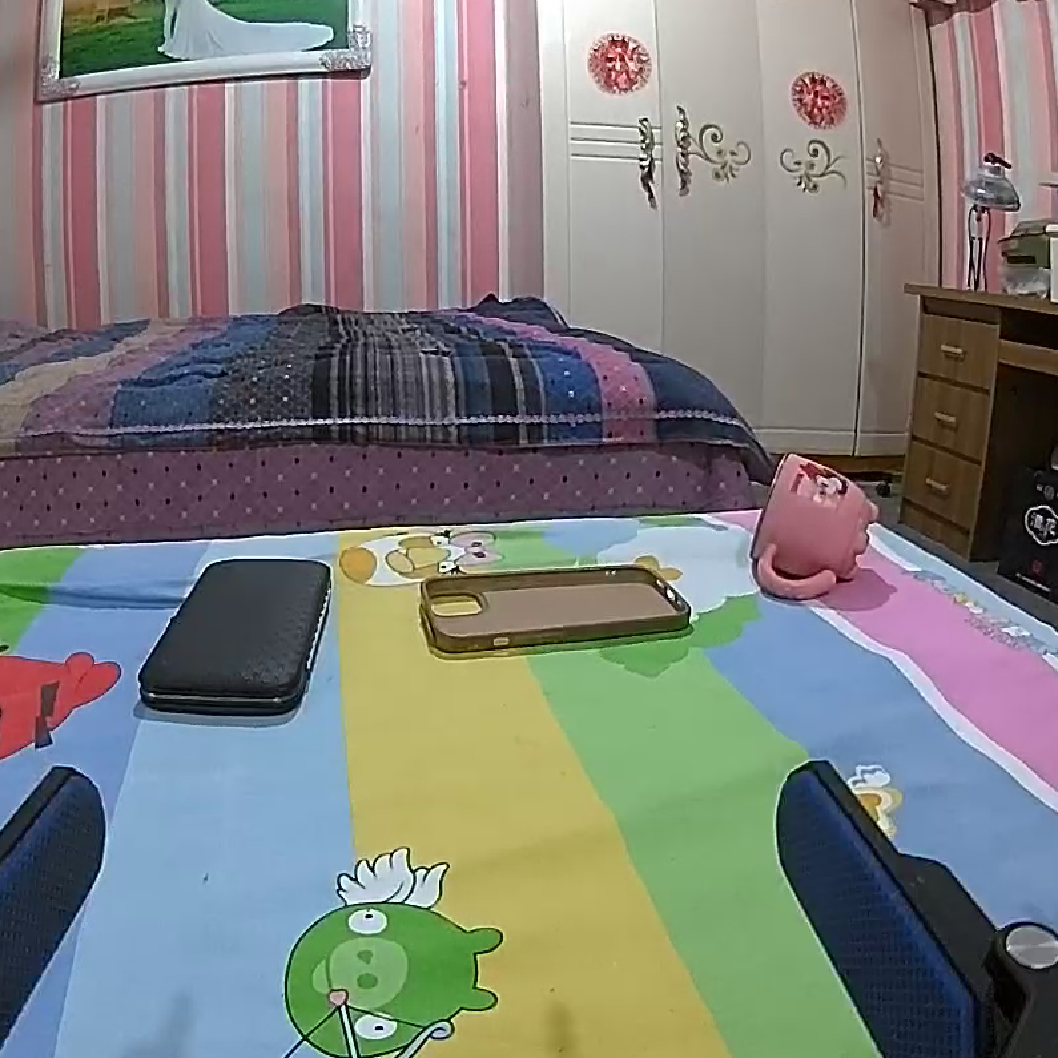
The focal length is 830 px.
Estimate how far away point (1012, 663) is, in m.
0.39
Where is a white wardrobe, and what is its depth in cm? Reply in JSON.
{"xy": [716, 152], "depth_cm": 243.3}
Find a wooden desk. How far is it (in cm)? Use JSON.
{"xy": [989, 391], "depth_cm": 183.6}
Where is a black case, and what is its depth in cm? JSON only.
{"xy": [237, 634], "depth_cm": 42.3}
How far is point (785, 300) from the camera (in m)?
2.60
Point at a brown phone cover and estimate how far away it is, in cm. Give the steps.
Position in the image: (554, 607)
Endpoints: (421, 617), (682, 598)
Size in the image = √((682 - 421)² + (617 - 598)²) = 262 px
Real size ≈ 15.8 cm
Distance from the camera = focal length × real size / size in the image = 830 × 15.8 / 262 = 50.1 cm
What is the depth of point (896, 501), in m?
2.45
